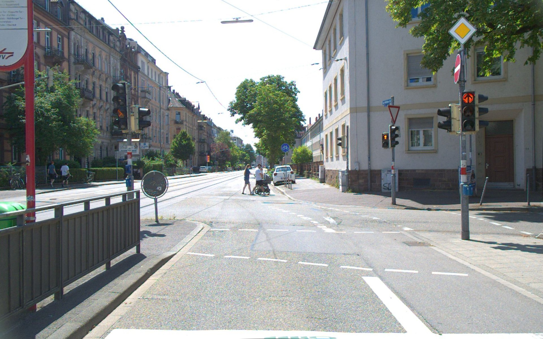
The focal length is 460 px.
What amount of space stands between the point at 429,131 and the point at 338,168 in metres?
6.39

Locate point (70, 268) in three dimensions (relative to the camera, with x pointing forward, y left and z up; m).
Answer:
(4.98, 2.24, -1.06)

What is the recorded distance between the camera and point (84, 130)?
1467 inches

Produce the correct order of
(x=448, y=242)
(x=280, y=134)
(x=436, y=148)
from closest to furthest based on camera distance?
(x=448, y=242) < (x=436, y=148) < (x=280, y=134)

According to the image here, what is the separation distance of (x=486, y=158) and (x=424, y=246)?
47.5 ft

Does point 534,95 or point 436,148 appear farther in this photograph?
point 436,148

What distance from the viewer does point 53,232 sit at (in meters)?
4.61

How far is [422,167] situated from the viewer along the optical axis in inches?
872

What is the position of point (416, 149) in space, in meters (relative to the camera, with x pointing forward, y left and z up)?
(22.44, -6.89, 0.84)

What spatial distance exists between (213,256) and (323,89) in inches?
1116

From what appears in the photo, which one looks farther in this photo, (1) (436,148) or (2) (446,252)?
(1) (436,148)

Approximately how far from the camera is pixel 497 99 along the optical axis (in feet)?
67.9

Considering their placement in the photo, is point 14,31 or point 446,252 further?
point 446,252

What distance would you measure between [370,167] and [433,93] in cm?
455

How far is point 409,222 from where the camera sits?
40.8ft

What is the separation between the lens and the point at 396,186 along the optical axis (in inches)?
875

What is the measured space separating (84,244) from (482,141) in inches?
795

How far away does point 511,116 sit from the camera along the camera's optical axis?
2088 cm

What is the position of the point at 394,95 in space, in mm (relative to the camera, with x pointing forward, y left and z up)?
(22603, -5869, 3340)

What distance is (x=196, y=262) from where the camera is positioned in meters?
7.42

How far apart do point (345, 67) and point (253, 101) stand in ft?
121

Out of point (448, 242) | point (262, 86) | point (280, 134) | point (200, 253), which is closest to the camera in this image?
point (200, 253)

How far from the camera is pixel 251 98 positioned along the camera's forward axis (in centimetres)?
5966
